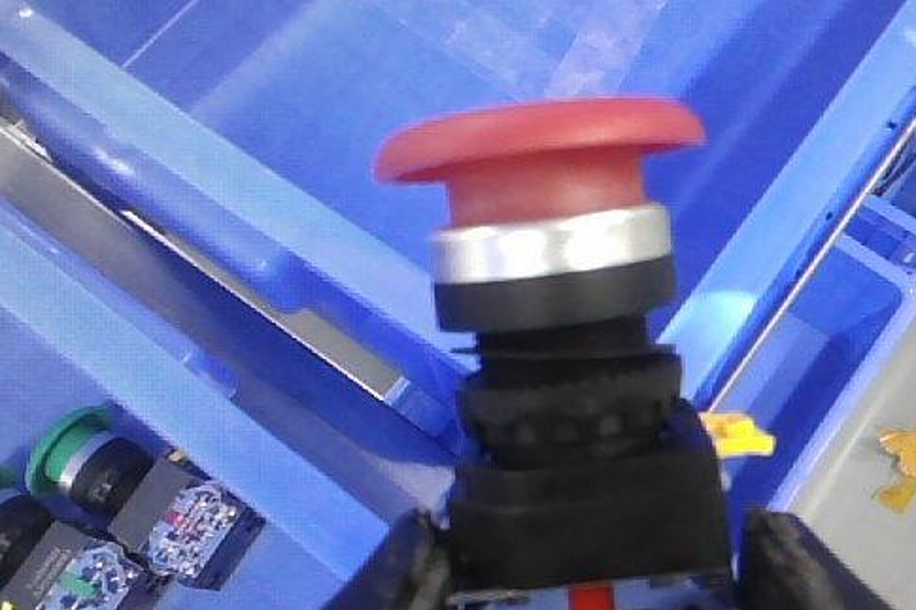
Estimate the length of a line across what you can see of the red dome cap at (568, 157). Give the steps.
Actual span ~ 3.8 cm
Opposite edges: (378, 179), (690, 144)
Span in the image = sqrt((690 - 378)**2 + (179 - 144)**2) = 314 px
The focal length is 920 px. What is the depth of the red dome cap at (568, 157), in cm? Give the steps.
Distance = focal length * actual span / span in the image = 920 * 3.8 / 314 = 11.1 cm
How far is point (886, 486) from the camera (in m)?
1.22
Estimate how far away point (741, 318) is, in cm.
22.6
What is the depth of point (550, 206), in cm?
10.7
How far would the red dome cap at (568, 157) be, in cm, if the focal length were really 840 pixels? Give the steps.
Distance = focal length * actual span / span in the image = 840 * 3.8 / 314 = 10.2 cm
